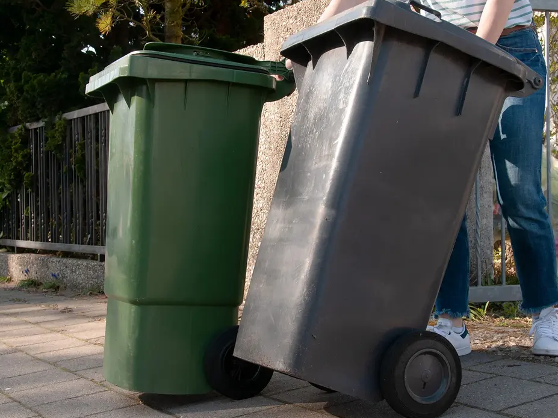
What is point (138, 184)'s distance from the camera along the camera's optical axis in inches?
100

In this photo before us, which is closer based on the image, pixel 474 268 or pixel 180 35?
pixel 474 268

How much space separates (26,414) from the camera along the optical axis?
2.62m

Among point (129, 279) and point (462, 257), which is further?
point (462, 257)

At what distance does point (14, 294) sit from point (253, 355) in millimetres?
5203

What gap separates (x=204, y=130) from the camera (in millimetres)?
2564

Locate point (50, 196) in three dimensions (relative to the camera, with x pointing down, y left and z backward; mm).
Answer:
(-134, 2530, -7618)

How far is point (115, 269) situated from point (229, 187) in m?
0.55

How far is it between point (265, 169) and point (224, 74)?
2.01 meters

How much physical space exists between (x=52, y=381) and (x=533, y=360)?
2144 millimetres

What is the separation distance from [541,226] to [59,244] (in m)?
5.41

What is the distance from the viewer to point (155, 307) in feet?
8.41

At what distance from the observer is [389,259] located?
7.34 ft

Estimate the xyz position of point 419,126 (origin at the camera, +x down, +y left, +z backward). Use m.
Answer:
(-0.27, -0.47, -2.27)

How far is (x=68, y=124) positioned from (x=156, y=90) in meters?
5.02

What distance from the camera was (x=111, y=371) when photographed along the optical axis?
2.65 metres

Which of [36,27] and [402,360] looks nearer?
[402,360]

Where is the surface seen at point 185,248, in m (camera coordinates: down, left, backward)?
(0.15, 0.35, -2.56)

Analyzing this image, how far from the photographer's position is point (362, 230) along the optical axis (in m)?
2.20

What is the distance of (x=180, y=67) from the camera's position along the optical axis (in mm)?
2502

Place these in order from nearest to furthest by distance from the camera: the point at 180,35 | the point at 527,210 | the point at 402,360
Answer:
the point at 402,360, the point at 527,210, the point at 180,35

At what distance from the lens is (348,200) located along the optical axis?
218 cm

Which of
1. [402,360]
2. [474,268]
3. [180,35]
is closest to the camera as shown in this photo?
[402,360]
